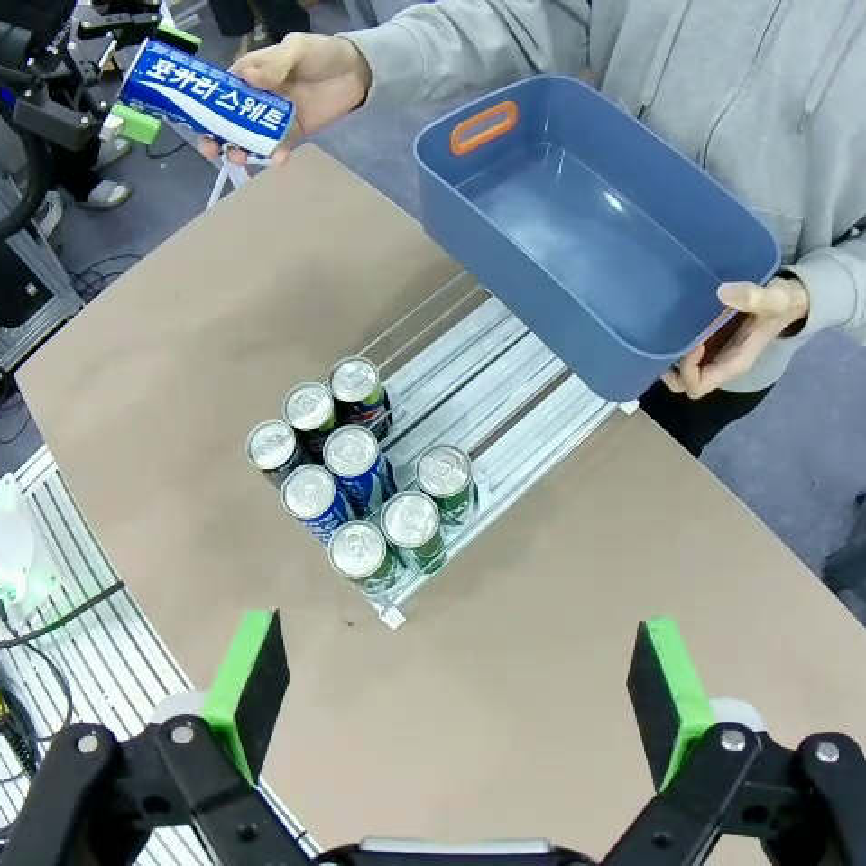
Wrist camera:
| breadth of the green beverage can @ 446,482 | 4.5cm. |
| closer: the blue Pocari Sweat can @ 170,85 or the green beverage can @ 446,482 | The blue Pocari Sweat can. |
| the blue bin @ 583,221 camera range | 57.7cm. |
